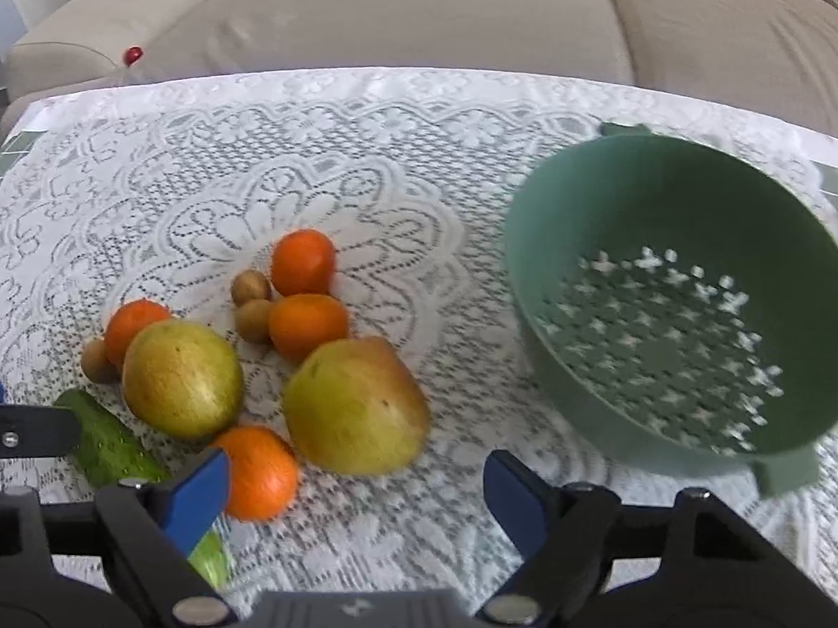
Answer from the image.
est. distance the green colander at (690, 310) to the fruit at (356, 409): 22 centimetres
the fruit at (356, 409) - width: 6 centimetres
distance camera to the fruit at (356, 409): 22 centimetres
